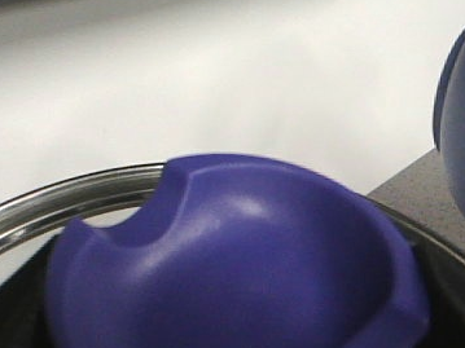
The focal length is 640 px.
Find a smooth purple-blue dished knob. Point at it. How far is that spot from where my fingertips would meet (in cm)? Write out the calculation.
Where the fingertips would meet: pixel (239, 283), depth ≈ 11.6 cm
Smooth purple-blue dished knob: pixel (254, 308), depth ≈ 9.7 cm
Forward = object depth − fingertip depth = 9.7 − 11.6 = -1.9 cm
Right of the fingertips ≈ 0.2 cm
Down from the fingertips ≈ -0.2 cm
Distance = √(forward² + right² + down²) = √((-1.9)² + 0.2² + (-0.2)²) = 1.9 cm
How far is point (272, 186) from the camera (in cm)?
11.1
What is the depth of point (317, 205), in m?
0.11
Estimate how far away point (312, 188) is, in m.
0.11
